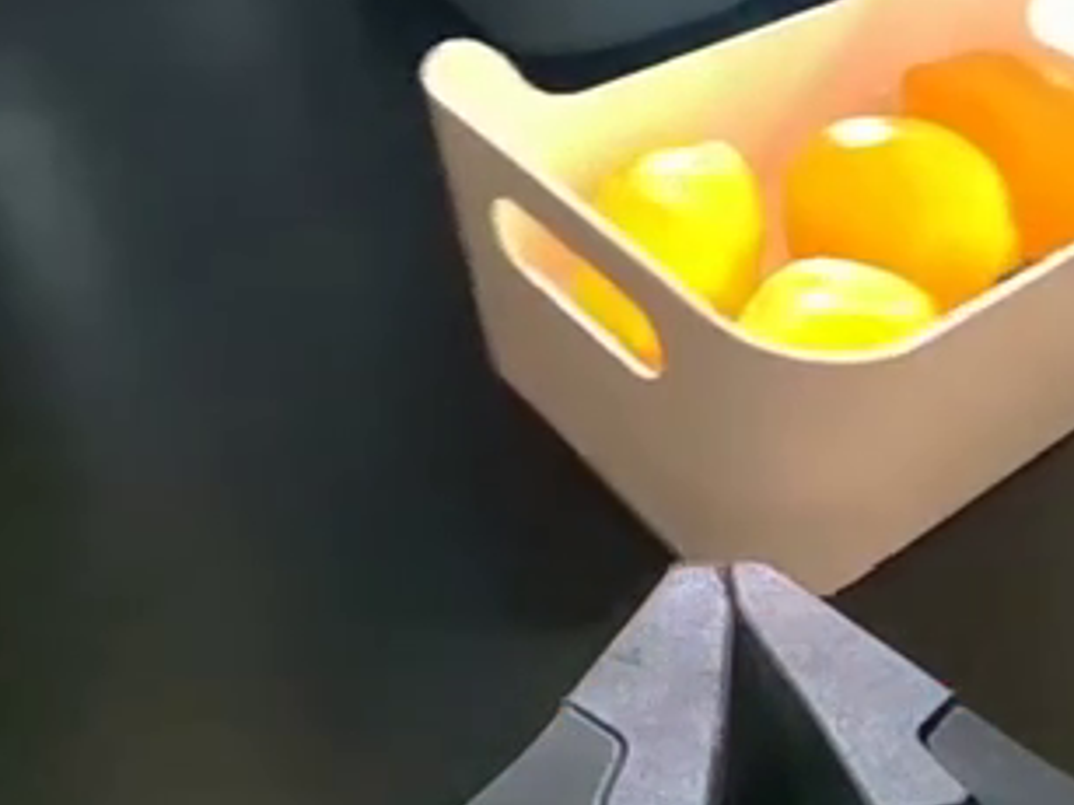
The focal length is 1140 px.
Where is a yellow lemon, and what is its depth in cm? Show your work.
Location: (834, 306)
Opposite edges: (750, 304), (932, 304)
Apparent size = 932 - 750 = 182 px
Real size ≈ 4.0 cm
Distance = focal length * real size / apparent size = 1140 * 4.0 / 182 = 25.1 cm
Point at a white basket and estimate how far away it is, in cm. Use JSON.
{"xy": [788, 460], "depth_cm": 21.2}
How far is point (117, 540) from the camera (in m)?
0.259
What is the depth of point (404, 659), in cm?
23.9
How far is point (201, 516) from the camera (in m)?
0.264
